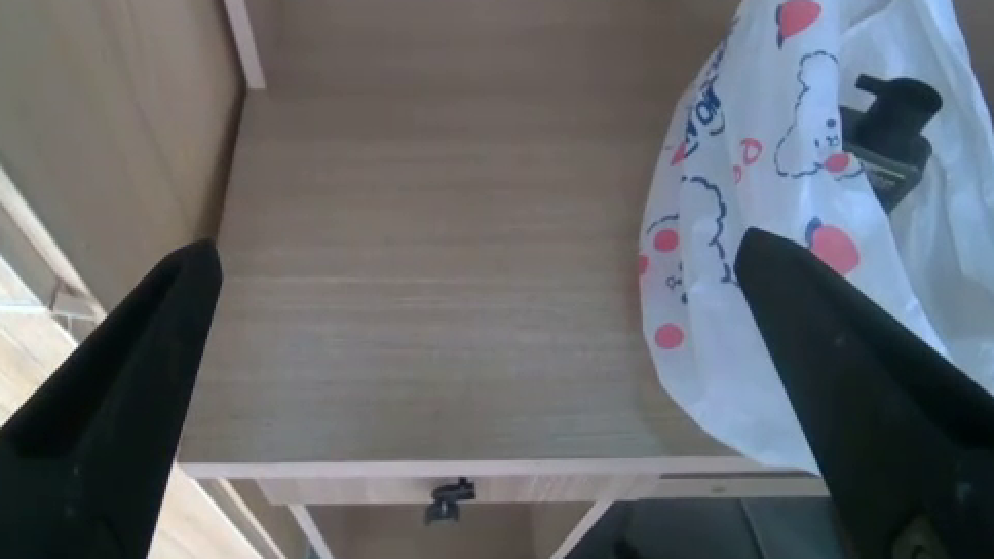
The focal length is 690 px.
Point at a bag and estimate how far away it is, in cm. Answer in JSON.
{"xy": [775, 188], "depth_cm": 35.2}
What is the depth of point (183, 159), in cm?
48.6
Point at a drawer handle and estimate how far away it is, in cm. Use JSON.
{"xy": [450, 492], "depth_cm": 45.0}
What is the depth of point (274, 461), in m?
0.414
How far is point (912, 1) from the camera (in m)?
0.439
